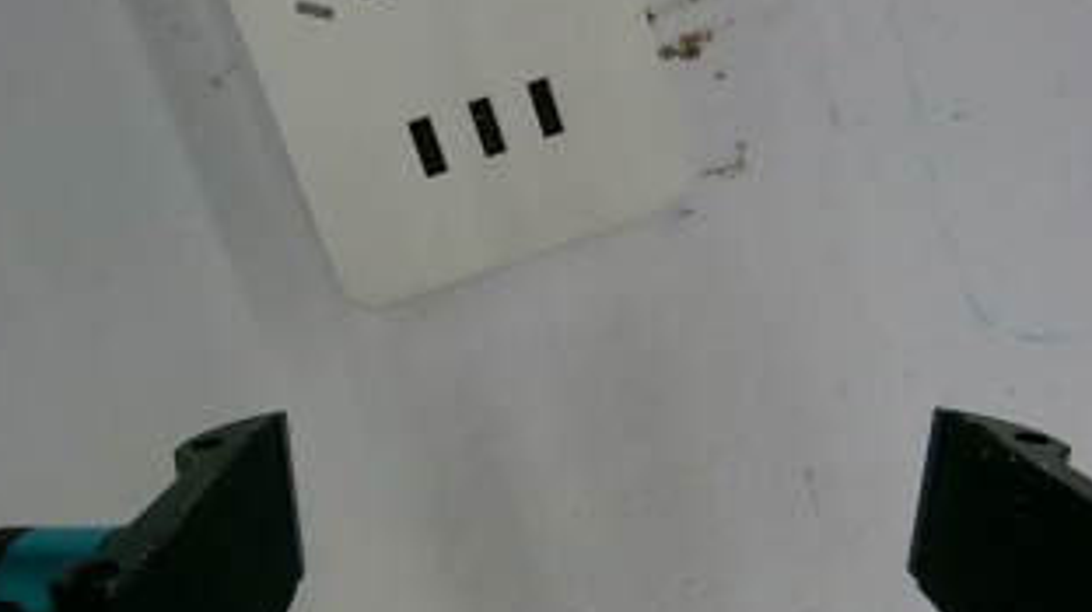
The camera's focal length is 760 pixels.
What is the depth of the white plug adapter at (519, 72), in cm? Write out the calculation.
Real size ≈ 8.4 cm
Edge pixels: (288, 152), (645, 30)
Size in pixels = √((645 − 288)² + (152 − 30)²) = 377 px
Depth = focal length × real size / size in pixels = 760 × 8.4 / 377 = 16.9 cm
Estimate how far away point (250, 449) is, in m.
0.089
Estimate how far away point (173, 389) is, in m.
0.190
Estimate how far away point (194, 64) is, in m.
0.182
